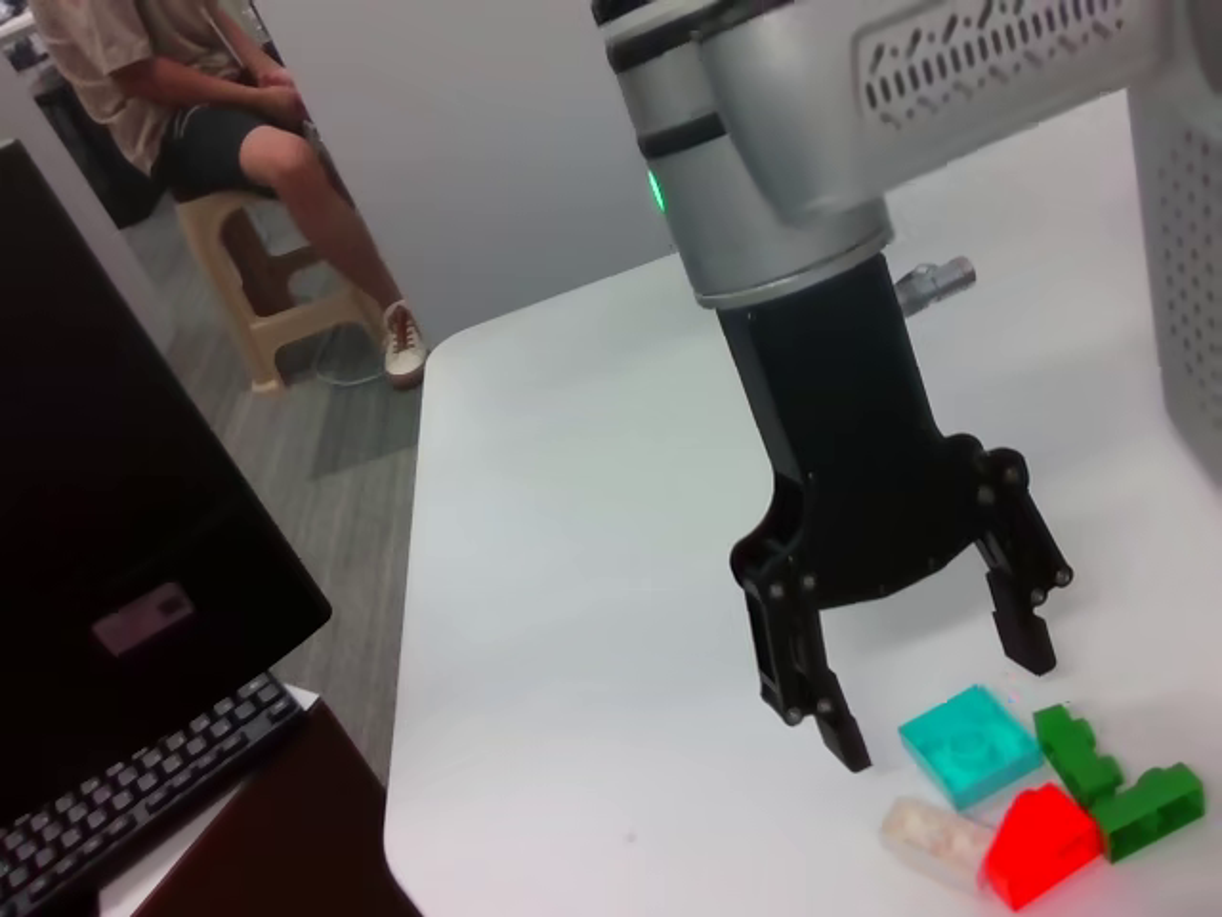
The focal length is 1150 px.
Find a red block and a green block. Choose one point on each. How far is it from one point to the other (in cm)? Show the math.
Red block: pixel (1051, 839), depth ≈ 32.8 cm
Green block: pixel (1093, 778), depth ≈ 33.9 cm
Gap in the image plane ≈ 2.2 cm
Depth gap = 33.9 − 32.8 = 1.1 cm
Straight-line distance = √(gap in the image plane² + depth gap²) = √(2.2² + 1.1²) = 2.5 cm
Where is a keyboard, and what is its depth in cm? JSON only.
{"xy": [62, 851], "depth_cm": 74.6}
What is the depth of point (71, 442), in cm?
57.4
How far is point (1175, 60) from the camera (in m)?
0.33
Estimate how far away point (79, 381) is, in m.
0.56
